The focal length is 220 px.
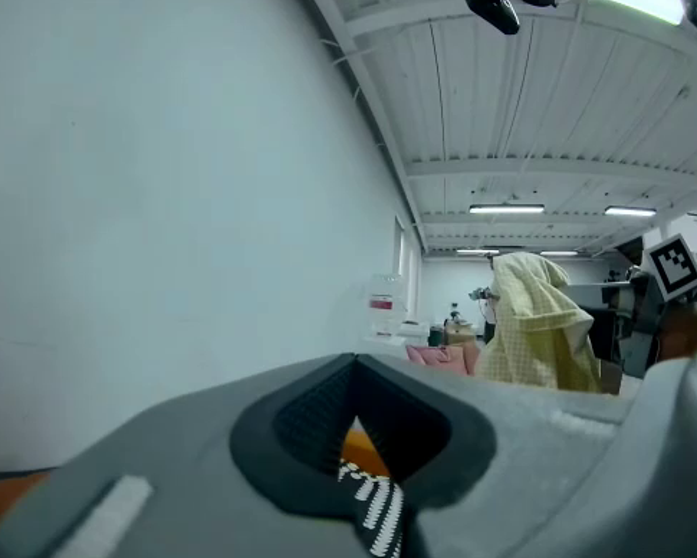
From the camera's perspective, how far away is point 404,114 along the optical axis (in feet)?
5.503

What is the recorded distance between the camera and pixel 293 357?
97.3 cm

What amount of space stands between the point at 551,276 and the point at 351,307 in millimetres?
1372

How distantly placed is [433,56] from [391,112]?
0.683 meters

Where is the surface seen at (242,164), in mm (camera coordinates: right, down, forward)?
(-367, -380, 631)

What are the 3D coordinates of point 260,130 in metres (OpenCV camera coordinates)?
(-0.339, -0.554, 0.672)

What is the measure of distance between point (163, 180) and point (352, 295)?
1320 millimetres

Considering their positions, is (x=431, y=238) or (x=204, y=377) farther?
(x=431, y=238)

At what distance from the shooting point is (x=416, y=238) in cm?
423.4

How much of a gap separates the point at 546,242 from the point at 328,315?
5.233 meters

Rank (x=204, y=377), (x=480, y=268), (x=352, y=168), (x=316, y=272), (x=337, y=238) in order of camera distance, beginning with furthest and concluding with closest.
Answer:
(x=480, y=268) → (x=352, y=168) → (x=337, y=238) → (x=316, y=272) → (x=204, y=377)

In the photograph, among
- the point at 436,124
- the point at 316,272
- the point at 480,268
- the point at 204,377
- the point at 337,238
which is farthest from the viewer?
the point at 480,268

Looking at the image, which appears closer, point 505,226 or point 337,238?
point 337,238

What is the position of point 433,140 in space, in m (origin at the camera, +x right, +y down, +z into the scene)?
(0.938, -1.500, 1.981)

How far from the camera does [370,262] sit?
6.278ft

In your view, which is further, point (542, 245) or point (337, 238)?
point (542, 245)

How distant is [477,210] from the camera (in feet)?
9.094

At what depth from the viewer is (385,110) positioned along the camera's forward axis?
64.96 inches

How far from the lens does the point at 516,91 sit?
111.2cm

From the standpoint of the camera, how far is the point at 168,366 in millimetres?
468

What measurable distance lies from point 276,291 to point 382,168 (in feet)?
6.554

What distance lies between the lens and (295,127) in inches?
33.33

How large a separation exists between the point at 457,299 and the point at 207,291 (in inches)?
189.57
